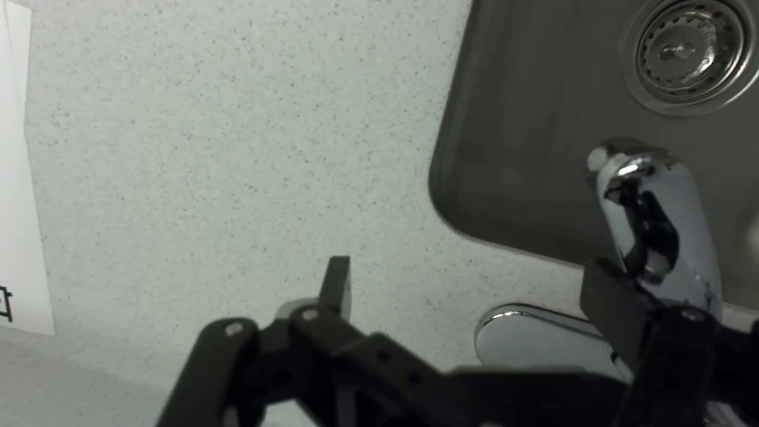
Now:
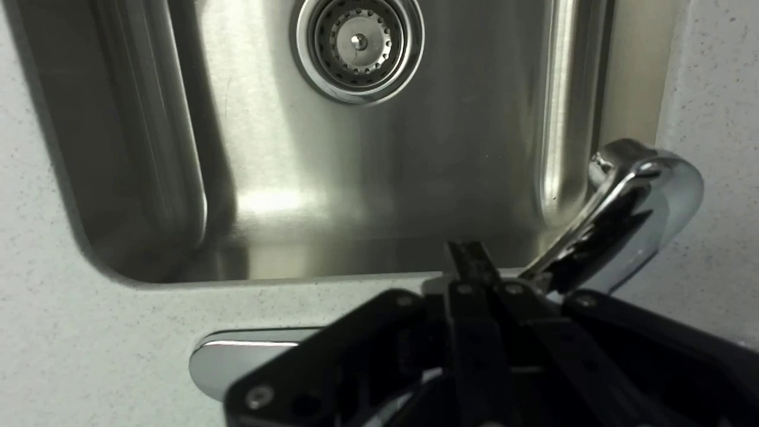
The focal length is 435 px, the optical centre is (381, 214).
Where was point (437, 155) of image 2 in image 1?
[720, 189]
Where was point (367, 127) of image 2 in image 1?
[658, 140]
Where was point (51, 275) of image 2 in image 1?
[388, 198]
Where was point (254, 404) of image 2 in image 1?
on the gripper
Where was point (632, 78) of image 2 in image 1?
out of view
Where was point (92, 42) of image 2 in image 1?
out of view
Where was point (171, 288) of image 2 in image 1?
[496, 247]
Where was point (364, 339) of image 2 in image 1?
on the gripper
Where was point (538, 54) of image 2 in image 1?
out of view
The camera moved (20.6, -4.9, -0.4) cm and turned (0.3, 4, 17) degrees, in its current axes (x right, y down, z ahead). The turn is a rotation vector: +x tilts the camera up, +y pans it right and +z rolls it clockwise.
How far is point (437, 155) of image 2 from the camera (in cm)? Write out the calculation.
Match in image 1: (720, 189)
Lens distortion: small
With the camera's turn undone = (720, 189) rotated by (-0.3, -4, -17) degrees = (653, 104)
Disparity in x = 653 − 437 = 216 px
Pixels from centre = 653 − 381 = 272 px
Depth = (focal length × move right − pixels from centre × move ahead) ÷ disparity = (435 × 20.6 − 272 × (-0.4)) ÷ 216 = (8961 − (-108.8)) ÷ 216 = 9069.8 ÷ 216 = 42.0 cm
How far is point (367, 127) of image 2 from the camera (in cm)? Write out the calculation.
Match in image 1: (658, 140)
Lens distortion: small
With the camera's turn undone = (658, 140) rotated by (-0.3, -4, -17) degrees = (586, 75)
Disparity in x = 586 − 367 = 219 px
Pixels from centre = 586 − 381 = 205 px
Depth = (focal length × move right − pixels from centre × move ahead) ÷ disparity = (435 × 20.6 − 205 × (-0.4)) ÷ 219 = (8961 − (-82)) ÷ 219 = 9043 ÷ 219 = 41.3 cm
